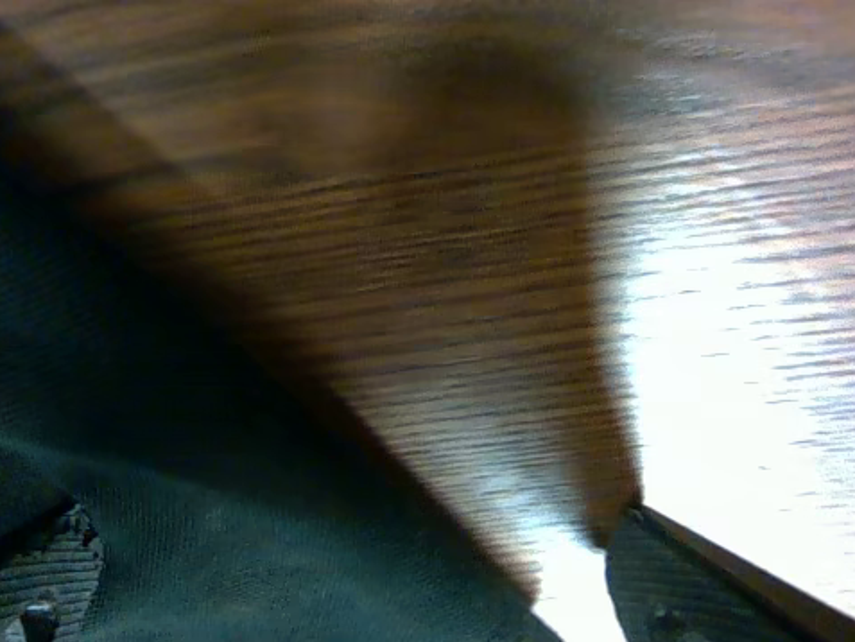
The alignment correction needed for the fabric near (8, 379) in the gripper's own frame is 4.8 centimetres left and 3.0 centimetres up.
